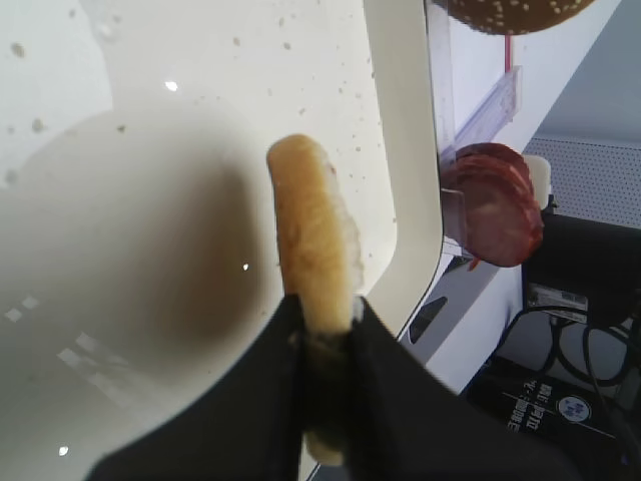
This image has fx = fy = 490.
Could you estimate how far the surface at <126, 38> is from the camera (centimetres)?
approximately 12.7 cm

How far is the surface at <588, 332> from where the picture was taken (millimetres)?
approximately 456 mm

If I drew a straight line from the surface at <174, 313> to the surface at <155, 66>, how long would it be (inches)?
approximately 3.0 in

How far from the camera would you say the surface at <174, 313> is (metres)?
approximately 0.158 m

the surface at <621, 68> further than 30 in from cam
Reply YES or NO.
YES

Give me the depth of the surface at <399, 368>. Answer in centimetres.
approximately 8.2 cm

